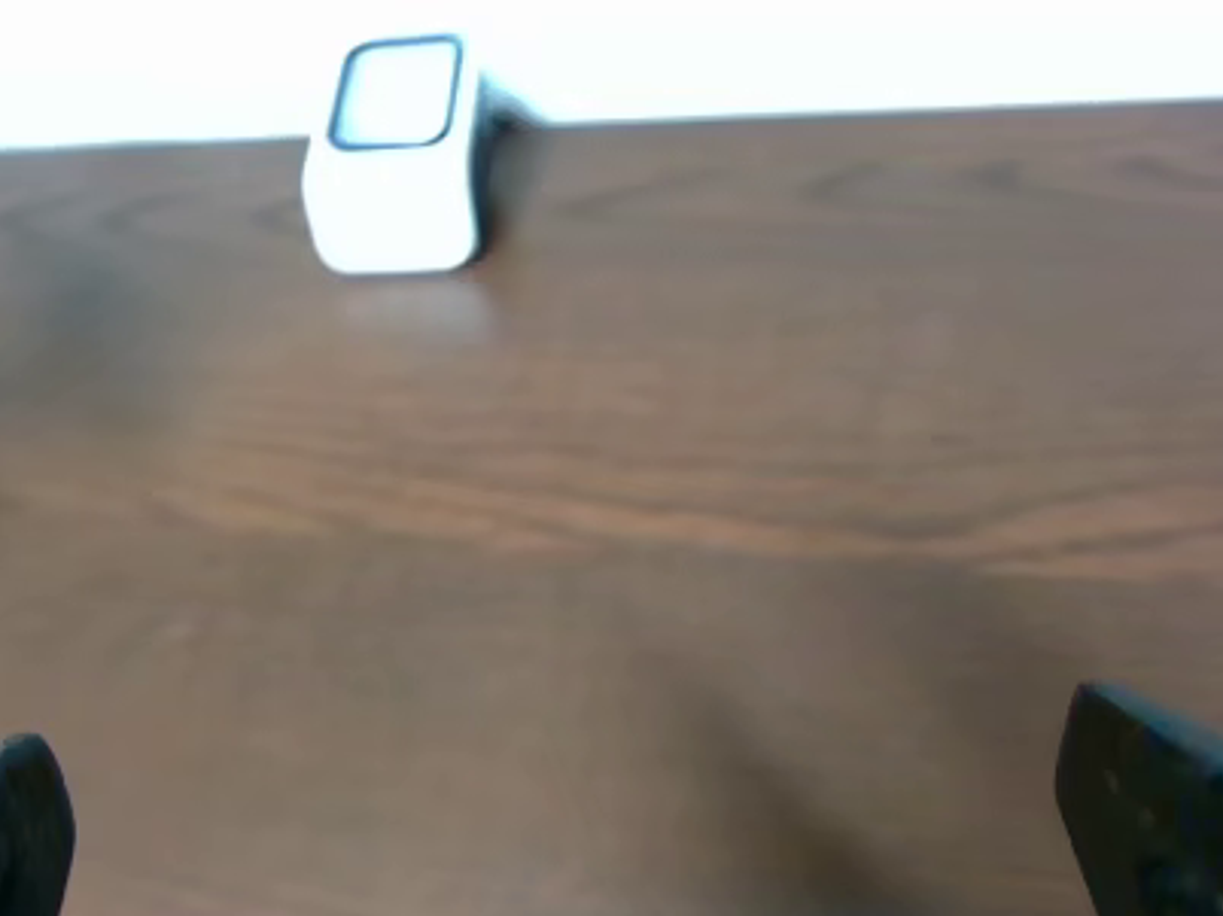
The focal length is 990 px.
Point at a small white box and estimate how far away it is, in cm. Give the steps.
Position in the image: (397, 153)
Endpoints: (415, 34), (415, 272)
Size in pixels = 272 - 34 = 238 px
True size ≈ 13.5 cm
Depth = focal length · true size / size in pixels = 990 · 13.5 / 238 = 56.2 cm
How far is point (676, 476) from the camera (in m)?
0.410
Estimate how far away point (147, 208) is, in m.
0.648
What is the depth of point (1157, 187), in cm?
50.4
